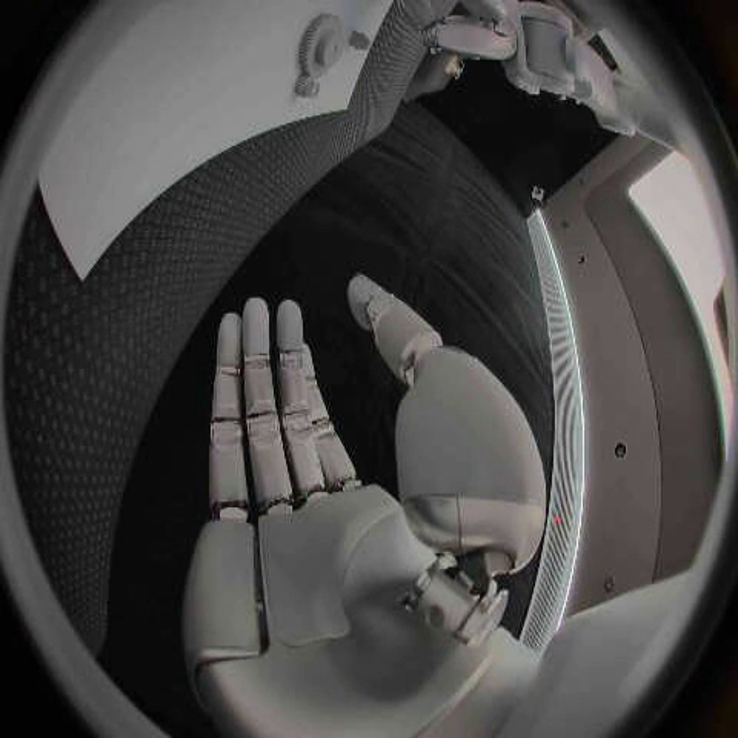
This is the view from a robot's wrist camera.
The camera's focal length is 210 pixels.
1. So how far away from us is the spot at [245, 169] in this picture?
152 mm.
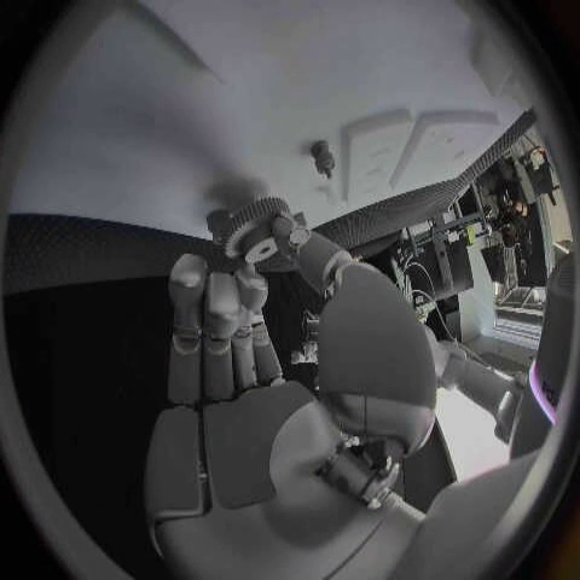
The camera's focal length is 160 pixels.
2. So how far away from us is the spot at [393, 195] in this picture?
202 mm.
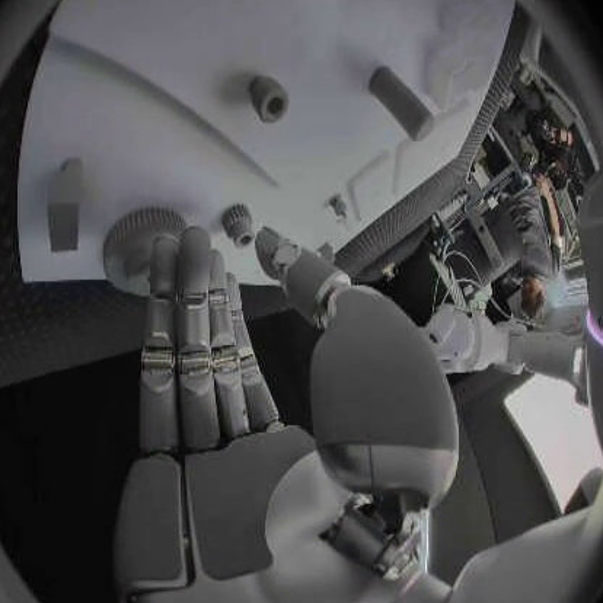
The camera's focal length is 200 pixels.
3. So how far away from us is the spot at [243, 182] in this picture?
117 mm.
